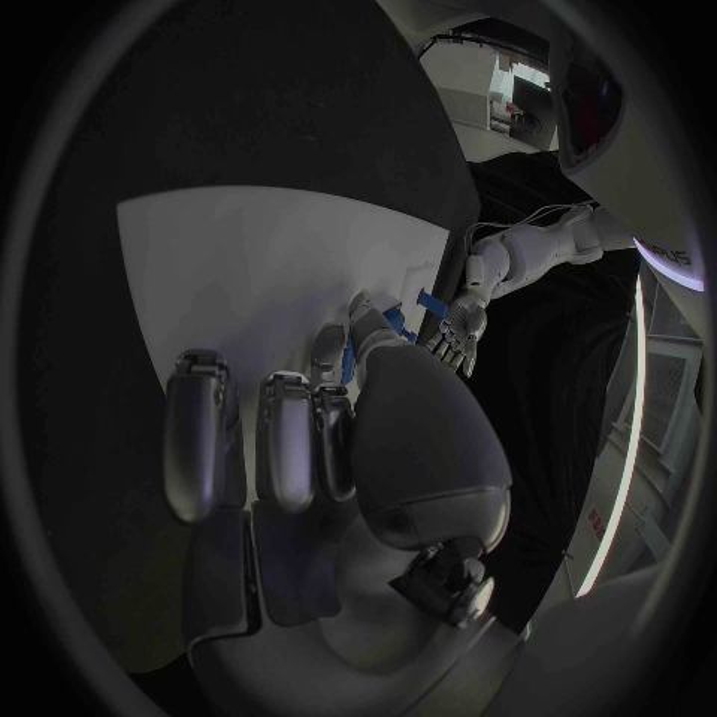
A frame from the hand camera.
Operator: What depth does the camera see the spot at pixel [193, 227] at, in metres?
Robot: Its depth is about 0.055 m.
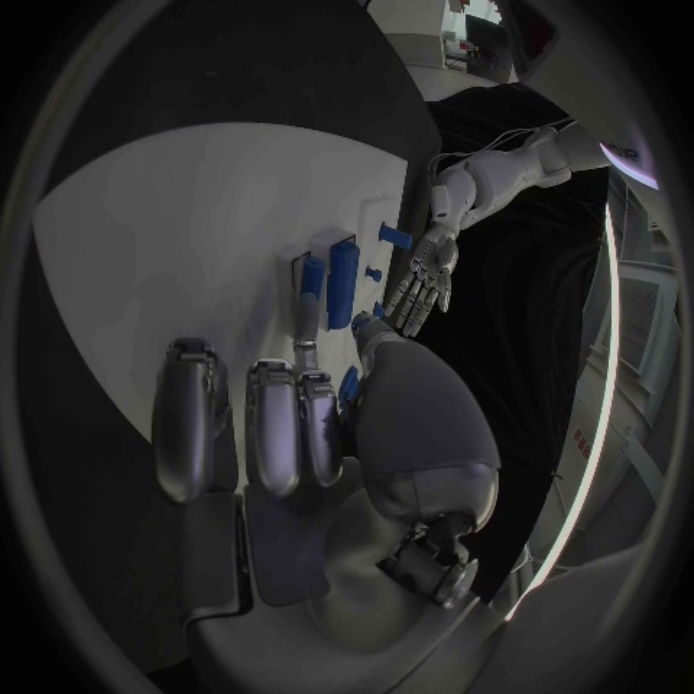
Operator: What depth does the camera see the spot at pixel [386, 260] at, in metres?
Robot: Its depth is about 0.330 m.
